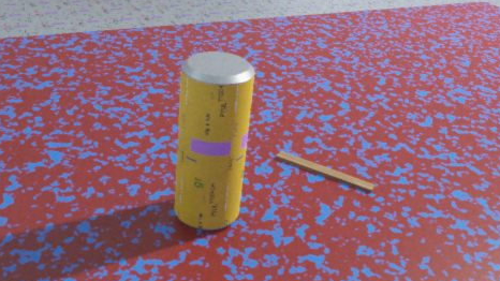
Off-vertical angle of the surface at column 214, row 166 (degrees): 0 degrees
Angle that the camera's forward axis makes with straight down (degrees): 60 degrees
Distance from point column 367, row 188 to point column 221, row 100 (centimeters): 19.5 centimeters
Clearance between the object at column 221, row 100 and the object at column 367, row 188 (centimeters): 8.4 centimeters
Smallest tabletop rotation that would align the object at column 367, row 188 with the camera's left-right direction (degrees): 28 degrees
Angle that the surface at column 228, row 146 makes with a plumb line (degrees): 0 degrees
